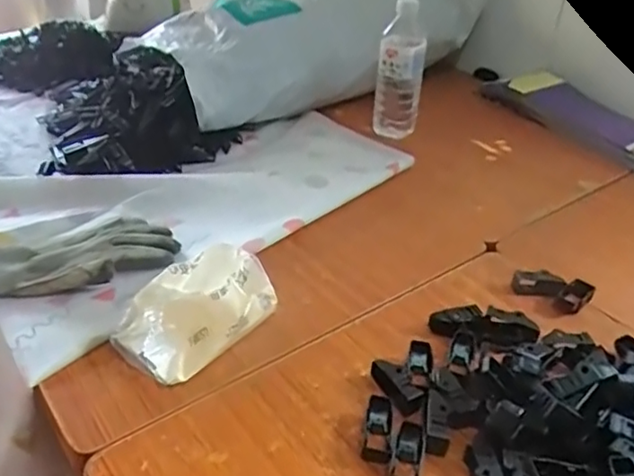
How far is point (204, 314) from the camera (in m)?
0.531
